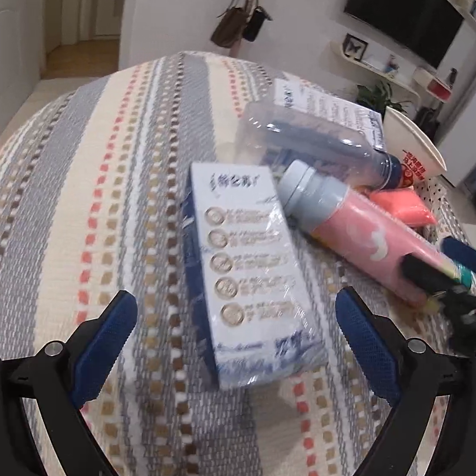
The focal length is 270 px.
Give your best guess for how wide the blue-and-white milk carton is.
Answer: Approx. 6.0 centimetres
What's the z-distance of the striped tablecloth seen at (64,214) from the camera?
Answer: Approx. 15.8 centimetres
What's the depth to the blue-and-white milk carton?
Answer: Approx. 13.4 centimetres
